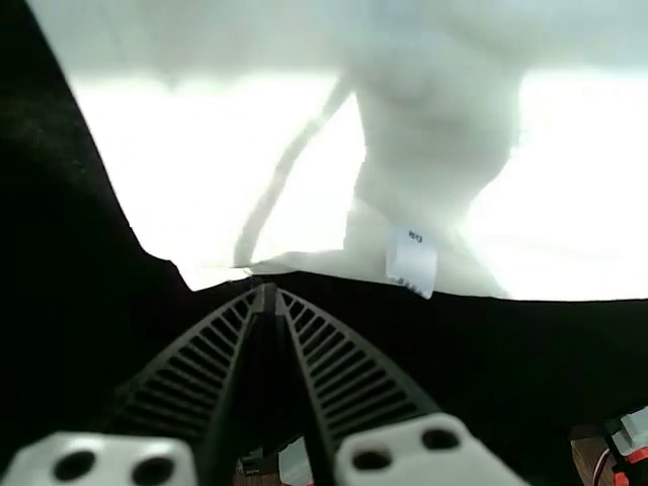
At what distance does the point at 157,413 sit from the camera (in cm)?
8.4

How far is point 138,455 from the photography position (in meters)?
0.07

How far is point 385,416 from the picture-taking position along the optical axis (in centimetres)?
8.4

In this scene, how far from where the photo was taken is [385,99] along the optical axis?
0.12 metres

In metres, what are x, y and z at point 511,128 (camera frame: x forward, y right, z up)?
(0.128, 0.055, 0.030)

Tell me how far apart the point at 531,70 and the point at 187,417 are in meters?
0.11

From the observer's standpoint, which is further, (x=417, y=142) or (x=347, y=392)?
(x=417, y=142)

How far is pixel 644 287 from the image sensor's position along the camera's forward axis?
182 millimetres

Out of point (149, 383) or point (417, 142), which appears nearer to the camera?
point (149, 383)

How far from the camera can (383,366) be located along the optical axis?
9.7cm

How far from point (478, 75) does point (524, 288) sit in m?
0.10

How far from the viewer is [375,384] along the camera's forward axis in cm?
9.2

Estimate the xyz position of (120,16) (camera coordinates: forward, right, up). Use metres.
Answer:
(0.100, -0.042, 0.048)

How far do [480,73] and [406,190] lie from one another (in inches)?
1.51

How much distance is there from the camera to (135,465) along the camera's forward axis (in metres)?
0.07

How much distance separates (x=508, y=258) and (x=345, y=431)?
0.356 feet

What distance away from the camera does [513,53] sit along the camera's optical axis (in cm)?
11.3

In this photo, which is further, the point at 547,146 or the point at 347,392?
the point at 547,146

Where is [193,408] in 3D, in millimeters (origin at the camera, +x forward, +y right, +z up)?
(87, -22, -32)

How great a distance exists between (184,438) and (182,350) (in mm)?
25

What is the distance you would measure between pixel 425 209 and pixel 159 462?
0.10m
